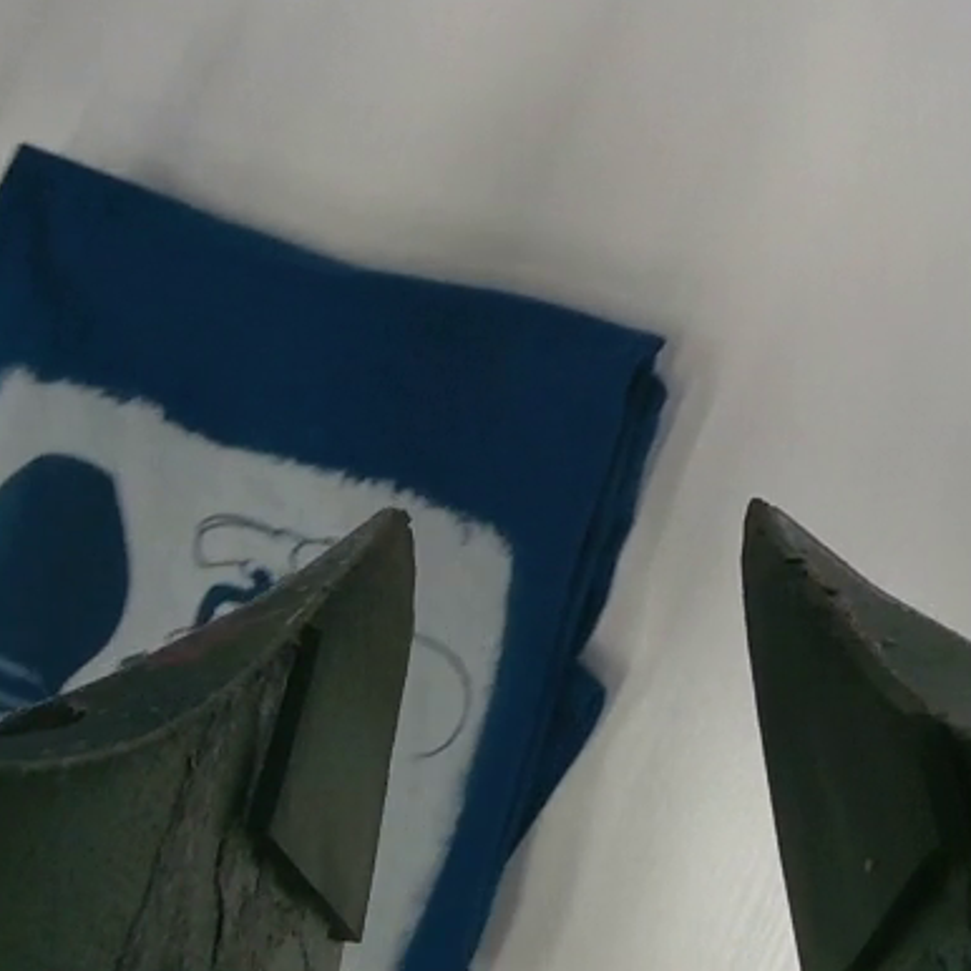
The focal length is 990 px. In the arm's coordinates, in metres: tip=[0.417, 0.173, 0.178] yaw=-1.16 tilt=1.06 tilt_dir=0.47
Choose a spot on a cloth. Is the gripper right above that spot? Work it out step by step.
Cloth: at (157, 403)
Spot straight below the gripper: (644, 553)
Gap right in the image ≈ -0.149 m
Gap up in the image ≈ 0.044 m
Image right, in the arm's axes = (cos(yaw), sin(yaw)) = (cos(-1.16), sin(-1.16)) = (0.399, -0.917)
Image up, in the arm's axes = (-sin(yaw), cos(yaw)) = (0.917, 0.399)
Move = gap right × image right + gap up × image up = -0.149 × (0.399, -0.917) + 0.044 × (0.917, 0.399) = (-0.019, 0.154) m
New position = tip + move = (0.417, 0.173) + (-0.019, 0.154) = (0.398, 0.327) m
Length of the move = √((-0.019)² + 0.154²) = 0.155 m
Lined up (within 0.02 m)? 0.155 ≥ 0.02, so no
